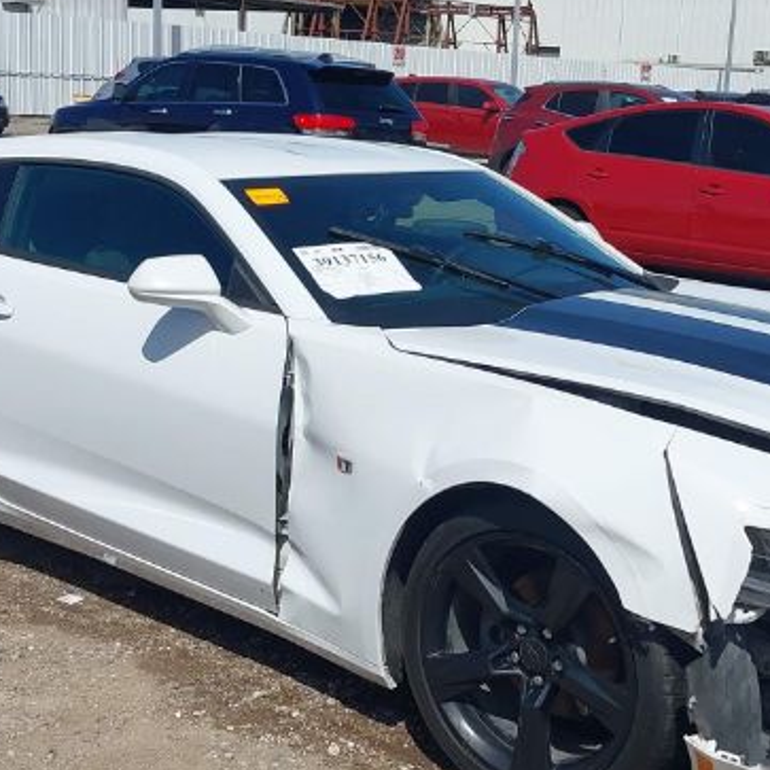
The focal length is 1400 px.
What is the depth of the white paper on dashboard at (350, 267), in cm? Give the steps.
Endpoints: (294, 249), (421, 287)
Real size ~ 38.2 cm
Apparent size = sqrt((421 - 294)**2 + (287 - 249)**2) = 133 px
Distance from the camera = focal length * real size / apparent size = 1400 * 38.2 / 133 = 402.1 cm
